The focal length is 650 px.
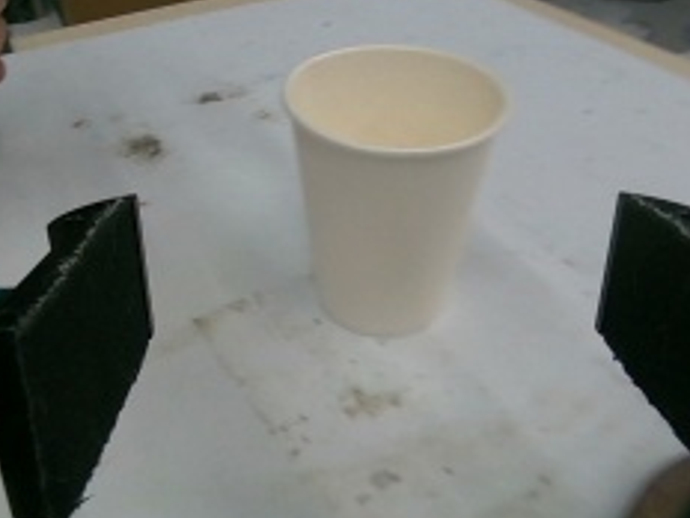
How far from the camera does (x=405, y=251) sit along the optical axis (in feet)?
0.726

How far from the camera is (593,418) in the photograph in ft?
0.742

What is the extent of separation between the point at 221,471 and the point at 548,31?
42.3cm

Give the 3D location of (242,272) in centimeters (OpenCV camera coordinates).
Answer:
(-4.5, 0.6, 28.0)

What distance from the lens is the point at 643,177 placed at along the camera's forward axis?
0.345 metres

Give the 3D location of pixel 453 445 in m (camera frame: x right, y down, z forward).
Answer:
(0.036, 0.062, 0.216)

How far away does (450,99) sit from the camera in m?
0.237

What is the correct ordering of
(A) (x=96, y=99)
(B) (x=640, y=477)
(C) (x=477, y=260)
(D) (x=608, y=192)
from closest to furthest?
(B) (x=640, y=477), (C) (x=477, y=260), (D) (x=608, y=192), (A) (x=96, y=99)

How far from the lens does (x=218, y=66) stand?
0.439 meters

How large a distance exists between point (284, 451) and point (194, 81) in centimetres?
28.7

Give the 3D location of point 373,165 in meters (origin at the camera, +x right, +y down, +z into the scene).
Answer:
(0.008, -0.028, 0.196)

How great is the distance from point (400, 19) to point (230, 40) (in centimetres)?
13.4

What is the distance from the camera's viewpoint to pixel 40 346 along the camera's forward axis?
0.069m

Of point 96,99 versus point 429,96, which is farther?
point 96,99

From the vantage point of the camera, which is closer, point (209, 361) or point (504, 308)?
point (209, 361)

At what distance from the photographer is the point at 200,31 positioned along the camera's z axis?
0.487 metres

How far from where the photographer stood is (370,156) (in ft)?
0.634

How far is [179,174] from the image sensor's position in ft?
1.113

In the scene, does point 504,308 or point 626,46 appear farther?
point 626,46

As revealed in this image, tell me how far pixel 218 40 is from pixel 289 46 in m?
0.054

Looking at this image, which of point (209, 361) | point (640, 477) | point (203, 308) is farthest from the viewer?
point (203, 308)

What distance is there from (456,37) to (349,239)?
12.39 inches

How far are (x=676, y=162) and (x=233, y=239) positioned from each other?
242 millimetres
